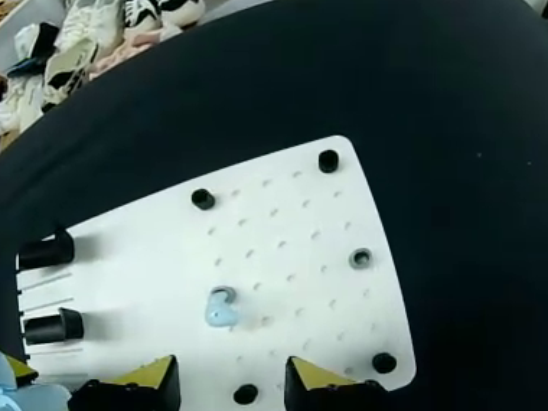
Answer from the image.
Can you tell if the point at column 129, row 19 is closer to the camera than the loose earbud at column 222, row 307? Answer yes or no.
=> No.
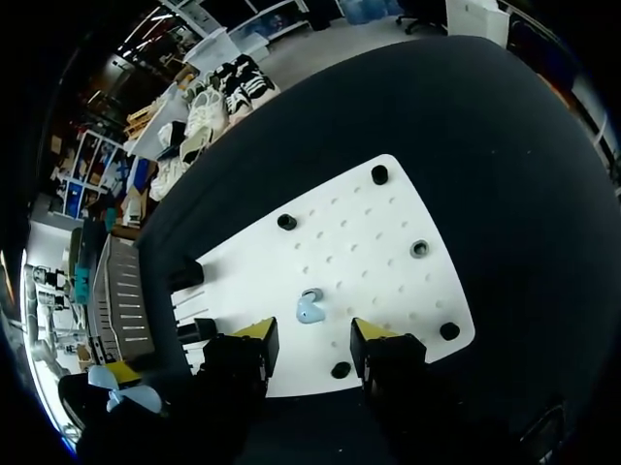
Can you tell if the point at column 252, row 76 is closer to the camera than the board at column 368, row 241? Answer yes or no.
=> No.
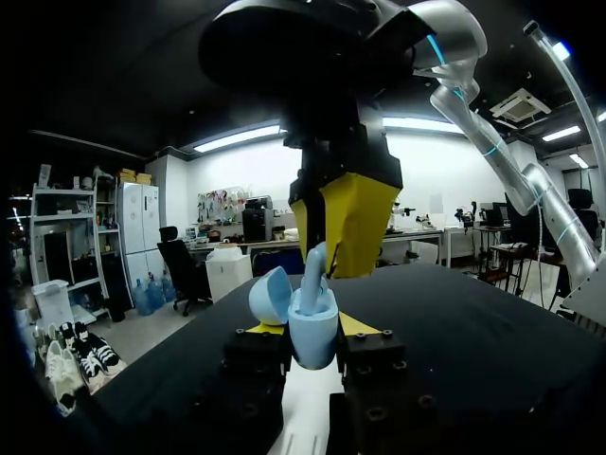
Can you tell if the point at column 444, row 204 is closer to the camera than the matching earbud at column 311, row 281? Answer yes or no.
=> No.
